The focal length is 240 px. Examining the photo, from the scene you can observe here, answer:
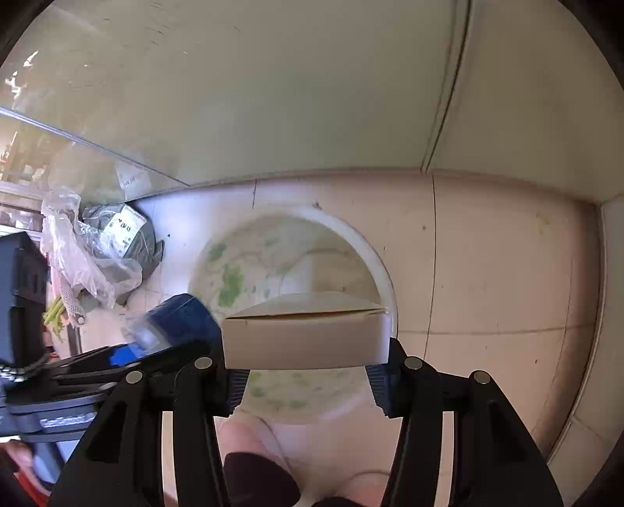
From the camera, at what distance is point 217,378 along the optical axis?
7.2cm

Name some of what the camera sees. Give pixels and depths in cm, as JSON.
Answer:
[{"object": "flat beige cardboard box", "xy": [303, 339], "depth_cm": 6.8}, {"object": "cream wall", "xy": [273, 98], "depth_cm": 11.5}]

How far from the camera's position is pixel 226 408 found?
6.3 cm

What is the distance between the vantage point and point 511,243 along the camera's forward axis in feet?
0.717

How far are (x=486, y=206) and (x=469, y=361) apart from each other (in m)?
0.196

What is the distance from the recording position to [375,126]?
136 mm

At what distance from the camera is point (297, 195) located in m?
0.299

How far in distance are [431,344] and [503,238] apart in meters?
0.160

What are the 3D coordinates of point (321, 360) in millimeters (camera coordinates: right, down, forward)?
(5, 31, 68)

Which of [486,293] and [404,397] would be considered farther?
[486,293]

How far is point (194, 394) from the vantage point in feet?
0.193

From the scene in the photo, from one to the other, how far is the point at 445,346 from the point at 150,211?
20.14 inches

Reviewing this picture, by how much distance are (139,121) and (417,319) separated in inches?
13.20

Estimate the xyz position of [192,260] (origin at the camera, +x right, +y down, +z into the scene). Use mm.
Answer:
(-170, 4, 335)

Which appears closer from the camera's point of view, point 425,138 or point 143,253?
point 425,138

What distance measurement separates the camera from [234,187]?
0.310 metres

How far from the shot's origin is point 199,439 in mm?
43

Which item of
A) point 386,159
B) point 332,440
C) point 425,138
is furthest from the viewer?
point 332,440
